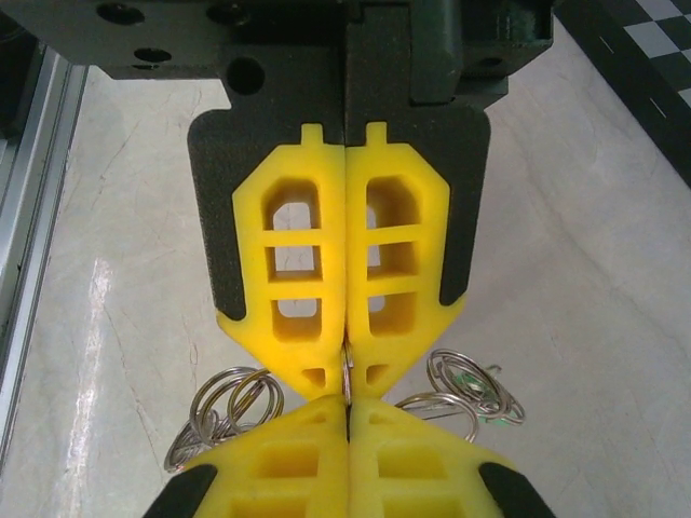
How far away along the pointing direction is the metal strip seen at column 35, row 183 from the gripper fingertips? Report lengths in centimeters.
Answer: 20.5 centimeters
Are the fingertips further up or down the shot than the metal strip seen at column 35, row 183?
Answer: down
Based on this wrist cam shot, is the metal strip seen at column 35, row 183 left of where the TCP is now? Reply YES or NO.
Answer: YES
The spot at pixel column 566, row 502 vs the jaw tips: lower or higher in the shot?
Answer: lower
